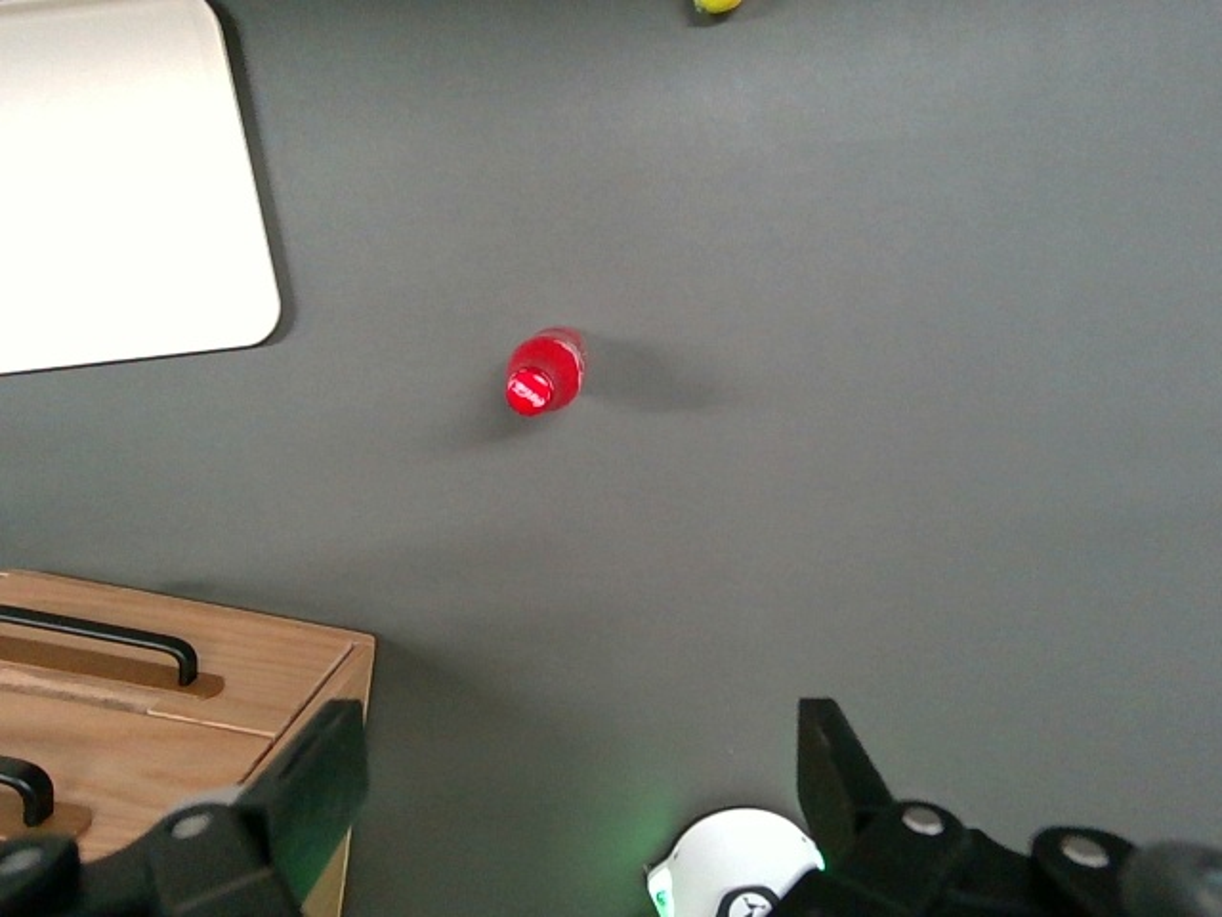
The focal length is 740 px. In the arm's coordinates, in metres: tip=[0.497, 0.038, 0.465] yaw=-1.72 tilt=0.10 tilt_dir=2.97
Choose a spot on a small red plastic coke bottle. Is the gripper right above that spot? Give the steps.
Small red plastic coke bottle: pixel (545, 371)
Going straight down, the gripper lands at: (611, 395)
Gap right in the picture ≈ -0.037 m
Gap up in the picture ≈ 0.038 m
Picture right, in the arm's axes = (cos(yaw), sin(yaw)) = (cos(-1.72), sin(-1.72)) = (-0.149, -0.989)
Picture up, in the arm's axes = (-sin(yaw), cos(yaw)) = (0.989, -0.149)
Move = gap right · picture right + gap up · picture up = -0.037 · (-0.149, -0.989) + 0.038 · (0.989, -0.149) = (0.043, 0.031) m
Target = tip + move = (0.497, 0.038) + (0.043, 0.031) = (0.540, 0.069) m
Distance to move = √(0.043² + 0.031²) = 0.053 m
Lined up (within 0.02 m)? 0.053 ≥ 0.02, so no
